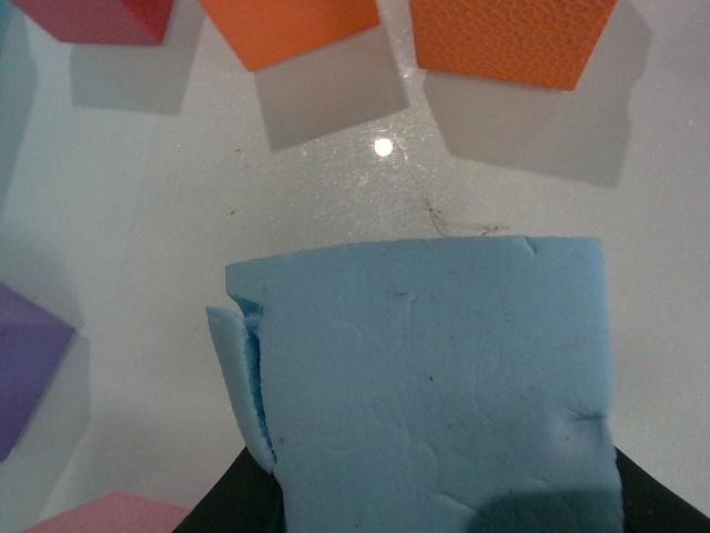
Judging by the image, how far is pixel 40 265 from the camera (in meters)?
0.198

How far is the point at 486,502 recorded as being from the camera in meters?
0.061

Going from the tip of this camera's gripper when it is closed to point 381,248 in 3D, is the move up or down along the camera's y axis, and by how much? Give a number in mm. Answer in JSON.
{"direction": "up", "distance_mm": 26}

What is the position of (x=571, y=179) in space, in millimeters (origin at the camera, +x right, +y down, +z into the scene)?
(77, -33, 156)

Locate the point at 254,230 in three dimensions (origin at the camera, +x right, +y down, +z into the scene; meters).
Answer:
(-0.041, -0.017, 0.179)

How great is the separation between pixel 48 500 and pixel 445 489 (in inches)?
7.52

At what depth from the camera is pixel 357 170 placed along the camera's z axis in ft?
0.569

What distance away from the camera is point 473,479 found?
0.202 ft

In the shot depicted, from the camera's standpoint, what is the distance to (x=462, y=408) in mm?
63

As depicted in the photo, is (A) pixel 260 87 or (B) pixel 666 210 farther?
(A) pixel 260 87

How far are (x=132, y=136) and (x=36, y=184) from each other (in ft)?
0.177

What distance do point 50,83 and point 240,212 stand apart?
12.7 cm

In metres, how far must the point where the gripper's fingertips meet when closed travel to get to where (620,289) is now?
0.096

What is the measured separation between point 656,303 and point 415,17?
0.124 meters

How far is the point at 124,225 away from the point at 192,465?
0.105 m

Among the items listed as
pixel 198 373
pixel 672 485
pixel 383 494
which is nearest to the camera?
pixel 383 494

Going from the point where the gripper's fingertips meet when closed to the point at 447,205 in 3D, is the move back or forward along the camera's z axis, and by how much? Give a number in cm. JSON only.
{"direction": "forward", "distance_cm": 6.3}

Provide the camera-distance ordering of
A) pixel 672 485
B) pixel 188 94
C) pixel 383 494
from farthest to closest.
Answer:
pixel 188 94, pixel 672 485, pixel 383 494

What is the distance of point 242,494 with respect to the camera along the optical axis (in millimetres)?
65

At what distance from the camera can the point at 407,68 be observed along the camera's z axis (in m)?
0.175

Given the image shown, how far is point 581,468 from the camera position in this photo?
61 millimetres

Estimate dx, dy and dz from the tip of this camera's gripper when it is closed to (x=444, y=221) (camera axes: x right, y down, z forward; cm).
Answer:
(2.5, -4.1, 6.2)

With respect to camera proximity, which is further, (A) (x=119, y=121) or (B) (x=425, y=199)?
(A) (x=119, y=121)

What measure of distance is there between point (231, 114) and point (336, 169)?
0.055 m

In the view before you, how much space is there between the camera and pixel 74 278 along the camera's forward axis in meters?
0.193

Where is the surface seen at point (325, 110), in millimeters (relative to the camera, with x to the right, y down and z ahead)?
(-12, -66, 180)

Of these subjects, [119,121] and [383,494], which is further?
[119,121]
